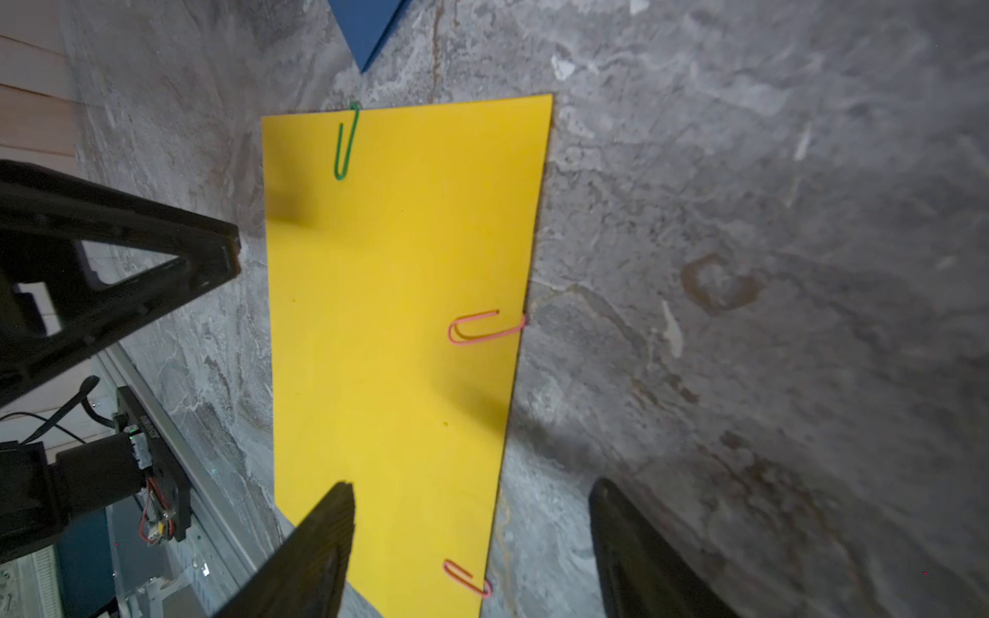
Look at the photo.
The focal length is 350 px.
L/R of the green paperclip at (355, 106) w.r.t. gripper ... Left
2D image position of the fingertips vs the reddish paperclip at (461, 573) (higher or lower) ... Higher
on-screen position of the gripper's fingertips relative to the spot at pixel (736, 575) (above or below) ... Above
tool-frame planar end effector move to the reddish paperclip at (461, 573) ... Left: 0.006 m and down: 0.063 m
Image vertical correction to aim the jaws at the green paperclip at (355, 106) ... Up
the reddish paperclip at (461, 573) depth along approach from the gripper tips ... 0.015 m
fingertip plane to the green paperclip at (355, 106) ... 0.094 m
